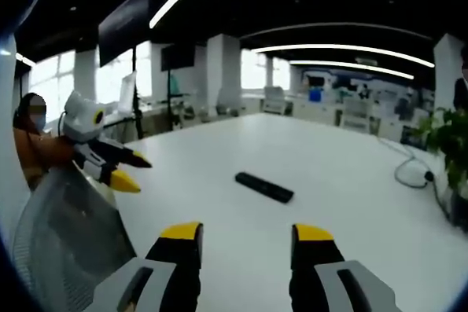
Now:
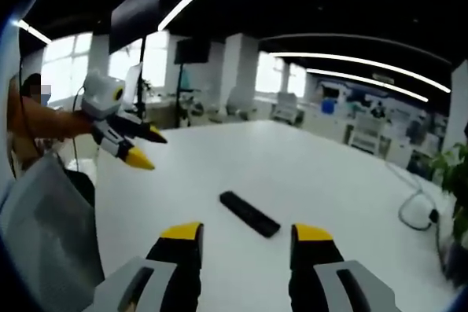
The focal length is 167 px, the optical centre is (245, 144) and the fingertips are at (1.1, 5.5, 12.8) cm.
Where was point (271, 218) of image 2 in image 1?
[284, 188]
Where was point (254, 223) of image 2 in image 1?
[269, 193]
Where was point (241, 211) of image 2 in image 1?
[256, 185]
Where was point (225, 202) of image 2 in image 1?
[240, 180]
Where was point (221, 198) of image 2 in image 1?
[236, 178]
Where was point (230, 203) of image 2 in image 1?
[246, 180]
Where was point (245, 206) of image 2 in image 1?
[259, 182]
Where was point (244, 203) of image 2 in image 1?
[258, 180]
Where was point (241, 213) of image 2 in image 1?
[256, 187]
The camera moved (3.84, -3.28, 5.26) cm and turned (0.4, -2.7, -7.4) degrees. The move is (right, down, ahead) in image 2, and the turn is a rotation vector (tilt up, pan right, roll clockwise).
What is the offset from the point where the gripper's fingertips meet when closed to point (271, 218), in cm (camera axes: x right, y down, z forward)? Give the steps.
Same point in image 1: (284, 188)
Lens distortion: too large to triangulate
Estimated depth: about 30.2 cm
Right of the camera: about 5.0 cm
Down from the camera: about 14.5 cm
Offset = (right, down, depth) - fingertips = (5.0, 14.5, 30.2) - (1.1, 5.5, 12.8) = (3.9, 9.0, 17.4) cm
If I closed now, would that point be between the fingertips? no
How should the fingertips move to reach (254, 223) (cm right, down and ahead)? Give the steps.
Same point in image 1: (269, 193)
Lens distortion: too large to triangulate
Estimated depth: about 28.8 cm
Right of the camera: about 1.7 cm
Down from the camera: about 15.0 cm
Offset = (right, down, depth) - fingertips = (1.7, 15.0, 28.8) - (1.1, 5.5, 12.8) = (0.6, 9.5, 16.0) cm
If I closed now, would that point be between the fingertips? no
